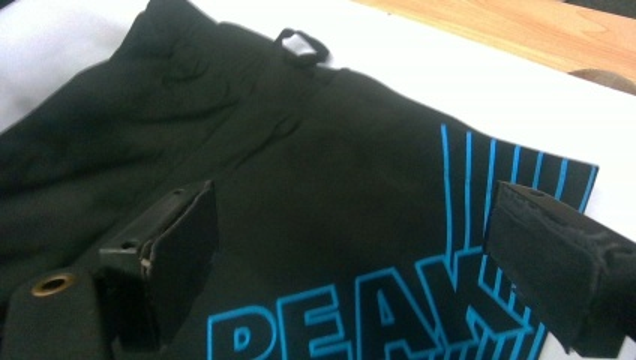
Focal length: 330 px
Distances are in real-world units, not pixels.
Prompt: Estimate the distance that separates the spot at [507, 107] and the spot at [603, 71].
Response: ~87 mm

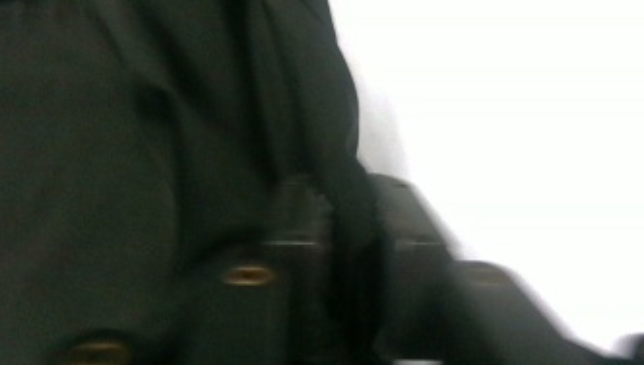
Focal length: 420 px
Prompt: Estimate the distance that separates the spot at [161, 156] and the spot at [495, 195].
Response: ~100 mm

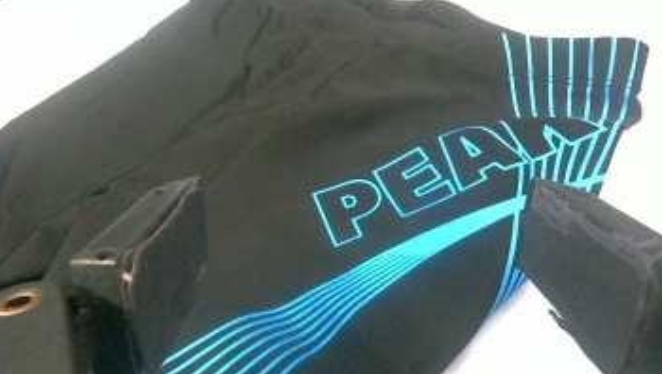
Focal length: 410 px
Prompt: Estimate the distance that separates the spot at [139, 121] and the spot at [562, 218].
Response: ~268 mm

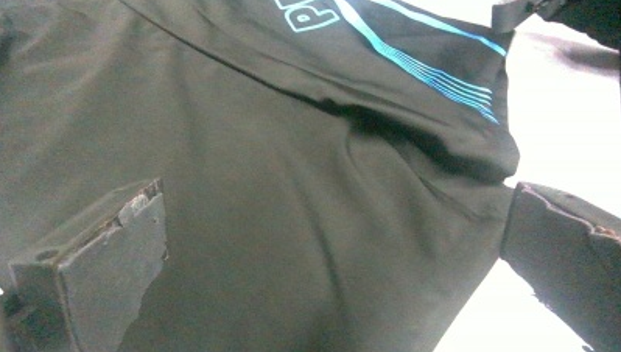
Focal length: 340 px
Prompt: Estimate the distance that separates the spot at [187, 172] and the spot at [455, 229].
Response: ~146 mm

